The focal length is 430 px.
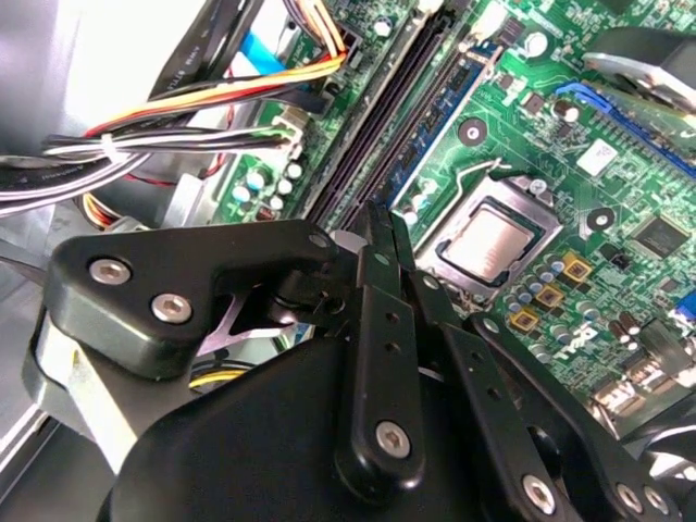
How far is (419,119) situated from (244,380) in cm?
14.0

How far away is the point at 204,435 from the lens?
0.198 feet

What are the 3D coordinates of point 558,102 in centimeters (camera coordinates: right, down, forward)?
(8.5, -6.2, 17.2)

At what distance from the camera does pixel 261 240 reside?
106mm

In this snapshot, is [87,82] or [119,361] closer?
[119,361]

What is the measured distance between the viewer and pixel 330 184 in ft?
0.627

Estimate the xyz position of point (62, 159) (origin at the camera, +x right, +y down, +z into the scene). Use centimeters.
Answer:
(-9.3, -3.2, 13.9)

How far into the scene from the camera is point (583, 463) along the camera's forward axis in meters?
0.088

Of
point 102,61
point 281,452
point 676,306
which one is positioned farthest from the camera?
point 676,306

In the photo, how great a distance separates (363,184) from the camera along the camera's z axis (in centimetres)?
19.3

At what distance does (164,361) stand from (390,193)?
0.466 feet

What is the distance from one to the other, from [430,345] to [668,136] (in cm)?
10.8

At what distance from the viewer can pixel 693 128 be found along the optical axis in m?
0.109

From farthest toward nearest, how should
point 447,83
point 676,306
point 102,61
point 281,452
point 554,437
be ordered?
point 676,306, point 102,61, point 447,83, point 554,437, point 281,452

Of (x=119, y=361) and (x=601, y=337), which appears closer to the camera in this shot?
(x=119, y=361)

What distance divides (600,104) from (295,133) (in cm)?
11.6

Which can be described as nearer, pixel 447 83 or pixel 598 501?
pixel 598 501

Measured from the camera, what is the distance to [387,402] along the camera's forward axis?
0.236 feet

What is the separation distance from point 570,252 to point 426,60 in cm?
11.4

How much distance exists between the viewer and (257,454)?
0.201 ft

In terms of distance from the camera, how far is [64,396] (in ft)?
0.273

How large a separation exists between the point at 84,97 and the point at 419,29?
0.520 ft

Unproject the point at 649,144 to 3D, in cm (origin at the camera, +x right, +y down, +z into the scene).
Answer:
(12.5, -4.7, 17.6)
